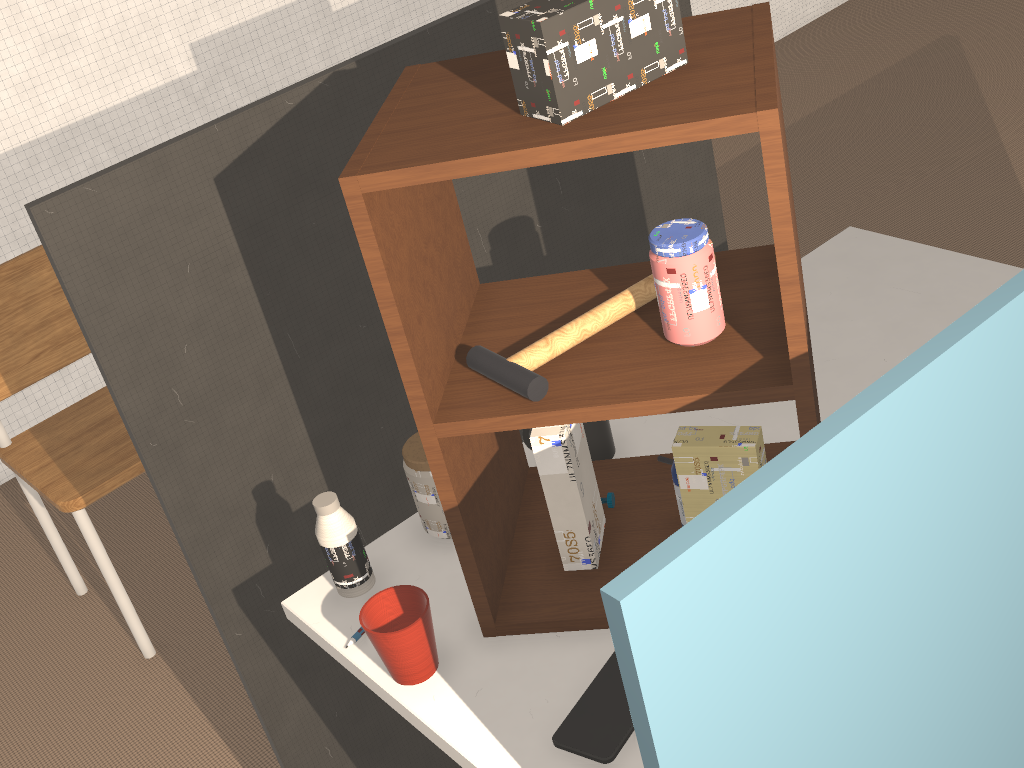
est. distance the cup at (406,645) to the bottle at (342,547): 0.20 m
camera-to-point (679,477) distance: 1.40 m
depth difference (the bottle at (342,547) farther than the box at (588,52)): 0.39 m
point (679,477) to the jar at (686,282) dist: 0.23 m
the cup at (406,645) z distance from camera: 1.40 m
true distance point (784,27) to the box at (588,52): 4.71 m
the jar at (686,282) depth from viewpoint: 1.29 m
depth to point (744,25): 1.30 m
